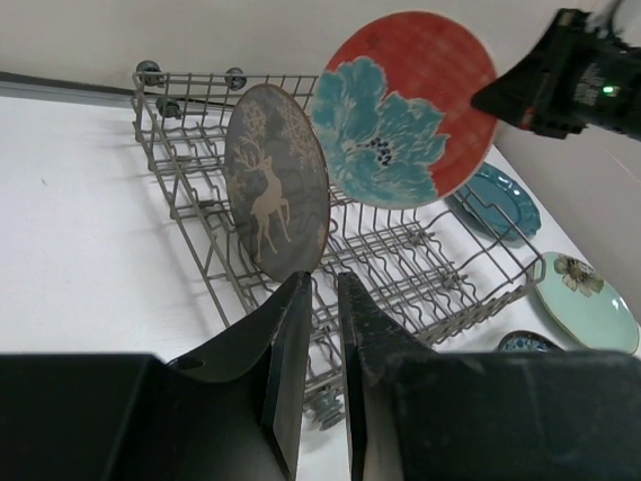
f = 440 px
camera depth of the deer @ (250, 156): 19.1 inches.
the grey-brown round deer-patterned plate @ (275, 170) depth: 17.8 inches.
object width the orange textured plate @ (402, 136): 7.2 inches.
